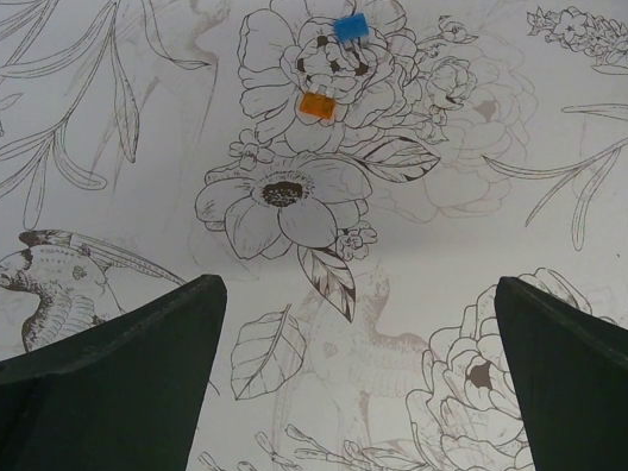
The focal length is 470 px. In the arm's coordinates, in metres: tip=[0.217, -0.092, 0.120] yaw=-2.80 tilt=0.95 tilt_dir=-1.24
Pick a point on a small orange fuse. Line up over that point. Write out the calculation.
Small orange fuse: at (318, 105)
Spot straight below the gripper: (348, 275)
Error right in the image ≈ -0.018 m
Error up in the image ≈ 0.099 m
Image right, in the arm's axes = (cos(yaw), sin(yaw)) = (cos(-2.80), sin(-2.80)) = (-0.942, -0.335)
Image up, in the arm's axes = (-sin(yaw), cos(yaw)) = (0.335, -0.942)
Move = error right × image right + error up × image up = -0.018 × (-0.942, -0.335) + 0.099 × (0.335, -0.942) = (0.050, -0.087) m
New position = tip + move = (0.217, -0.092) + (0.050, -0.087) = (0.267, -0.179) m
Distance to move = √(0.050² + (-0.087)²) = 0.100 m
Already lined up (within 0.02 m)? 0.100 ≥ 0.02, so no
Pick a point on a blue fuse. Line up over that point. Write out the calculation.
Blue fuse: at (352, 27)
Spot straight below the gripper: (348, 275)
Error right in the image ≈ 0.002 m
Error up in the image ≈ 0.145 m
Image right, in the arm's axes = (cos(yaw), sin(yaw)) = (cos(-2.80), sin(-2.80)) = (-0.942, -0.335)
Image up, in the arm's axes = (-sin(yaw), cos(yaw)) = (0.335, -0.942)
Move = error right × image right + error up × image up = 0.002 × (-0.942, -0.335) + 0.145 × (0.335, -0.942) = (0.047, -0.137) m
New position = tip + move = (0.217, -0.092) + (0.047, -0.137) = (0.264, -0.229) m
Distance to move = √(0.047² + (-0.137)²) = 0.145 m
Already lined up (within 0.02 m)? 0.145 ≥ 0.02, so no
